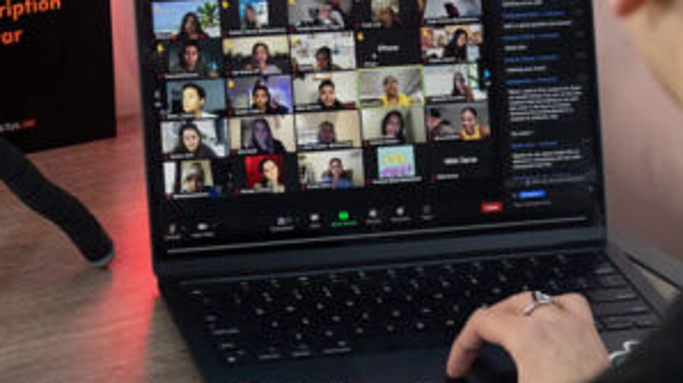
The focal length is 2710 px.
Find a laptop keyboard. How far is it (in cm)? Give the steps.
Position in the image: (399, 303)
Edge pixels: (207, 322), (629, 285)
Size in pixels = √((629 − 207)² + (322 − 285)²) = 424 px
Physical size ≈ 25.5 cm
Distance = focal length × physical size / size in pixels = 2710 × 25.5 / 424 = 163.0 cm
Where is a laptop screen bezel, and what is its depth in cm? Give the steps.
Position in the image: (393, 241)
Edge pixels: (145, 118), (599, 99)
Size in pixels = √((599 − 145)² + (118 − 99)²) = 454 px
Physical size ≈ 28.4 cm
Distance = focal length × physical size / size in pixels = 2710 × 28.4 / 454 = 169.5 cm
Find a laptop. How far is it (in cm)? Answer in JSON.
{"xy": [370, 152], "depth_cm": 170.3}
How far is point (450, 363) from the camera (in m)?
1.548
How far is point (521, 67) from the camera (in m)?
1.723
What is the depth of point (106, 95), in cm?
188.3
